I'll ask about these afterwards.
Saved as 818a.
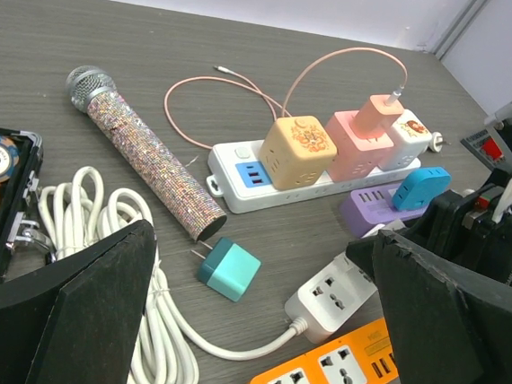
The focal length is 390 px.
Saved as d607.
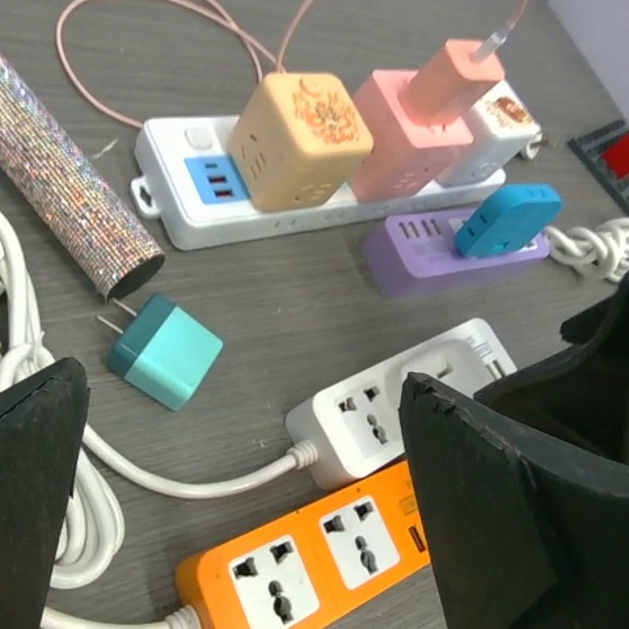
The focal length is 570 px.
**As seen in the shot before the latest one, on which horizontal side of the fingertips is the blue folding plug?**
Right.

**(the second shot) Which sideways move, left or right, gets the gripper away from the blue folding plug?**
Right.

